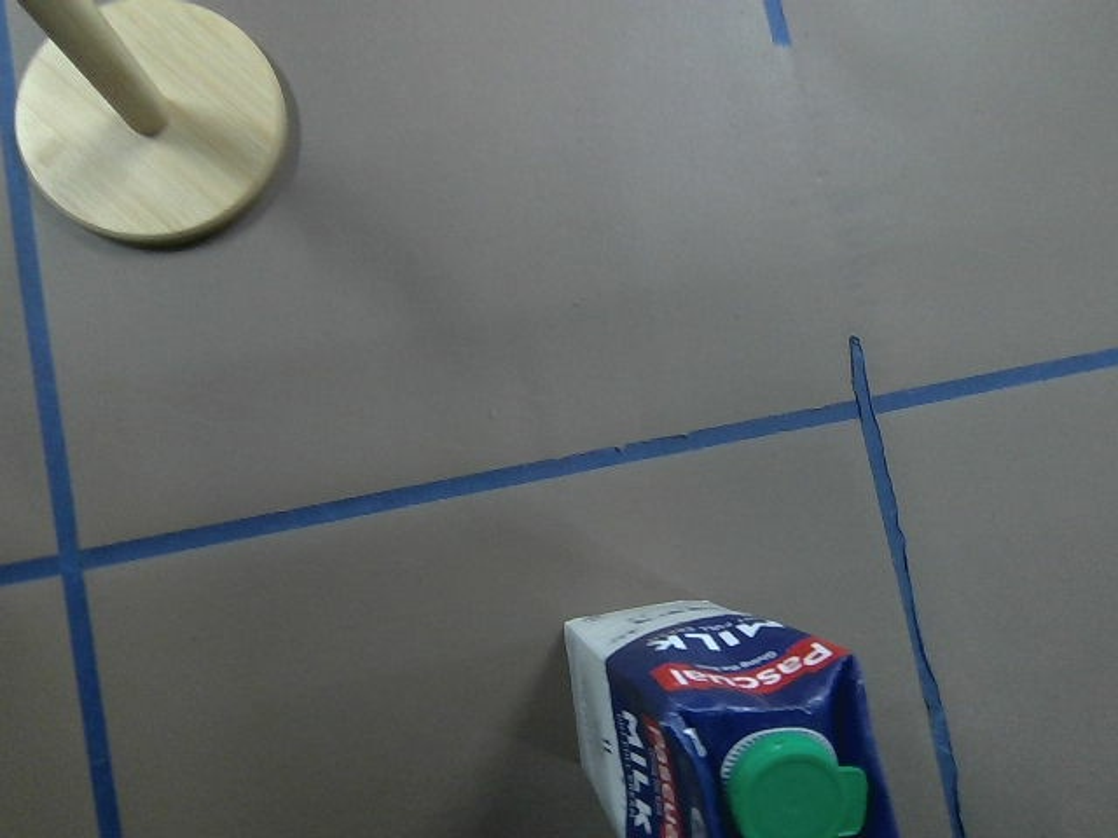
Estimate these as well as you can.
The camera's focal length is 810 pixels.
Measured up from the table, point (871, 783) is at 185 mm.
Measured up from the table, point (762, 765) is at 191 mm.
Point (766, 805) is 189 mm above the table.
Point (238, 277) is 0 mm above the table.
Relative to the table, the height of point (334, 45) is 0 mm.
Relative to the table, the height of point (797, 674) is 168 mm.
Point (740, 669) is 152 mm above the table.
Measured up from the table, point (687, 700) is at 175 mm.
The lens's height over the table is 405 mm.
